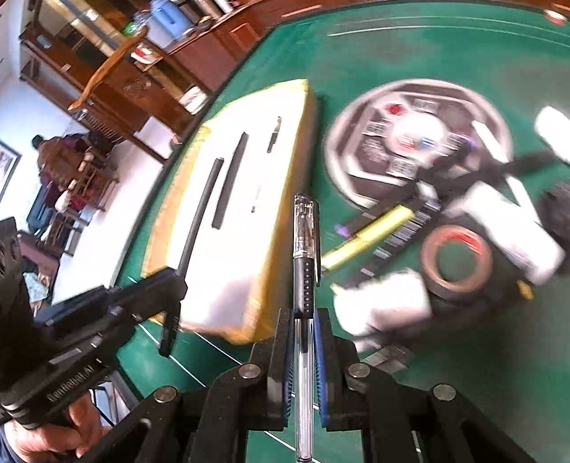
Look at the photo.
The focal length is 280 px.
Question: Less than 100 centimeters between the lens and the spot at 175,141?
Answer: No.

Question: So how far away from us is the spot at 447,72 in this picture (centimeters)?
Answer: I'd estimate 25.5 centimeters.

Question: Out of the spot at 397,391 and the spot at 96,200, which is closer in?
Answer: Looks like the spot at 397,391.

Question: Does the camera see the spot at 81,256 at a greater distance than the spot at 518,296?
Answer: Yes.

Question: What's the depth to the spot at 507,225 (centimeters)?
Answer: It's roughly 14.3 centimeters from the lens.

